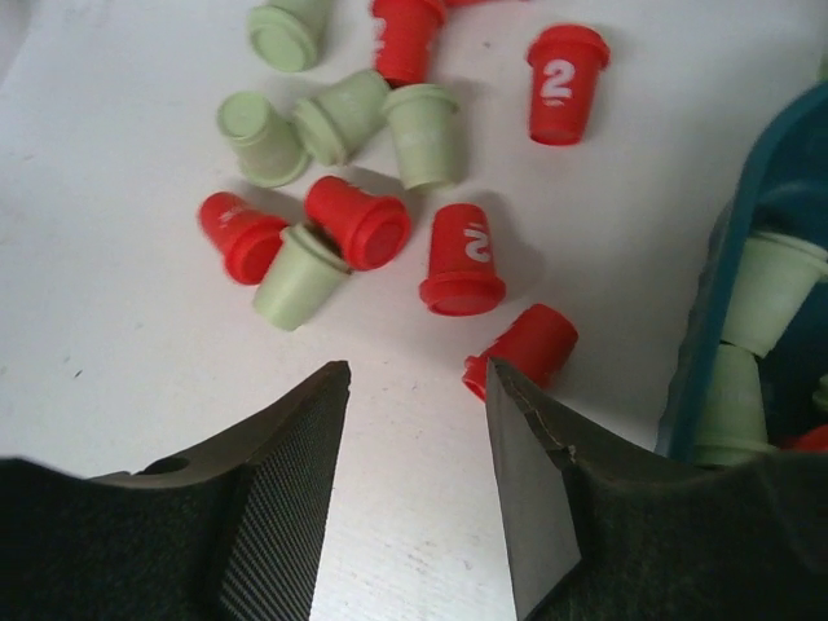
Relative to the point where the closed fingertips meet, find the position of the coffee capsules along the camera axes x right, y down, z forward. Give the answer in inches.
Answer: -0.8, -2.2, 2.5
